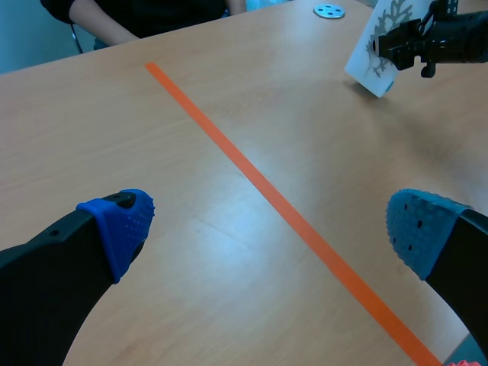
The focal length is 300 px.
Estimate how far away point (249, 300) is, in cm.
29.1
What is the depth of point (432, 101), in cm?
50.8
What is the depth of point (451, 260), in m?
0.08
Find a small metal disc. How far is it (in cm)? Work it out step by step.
Position in the image: (325, 11)
Edges: (313, 11), (345, 11)
Size in the image = 345 − 313 = 32 px
Actual size ≈ 7.7 cm
Depth = focal length × actual size / size in the image = 300 × 7.7 / 32 = 72.2 cm
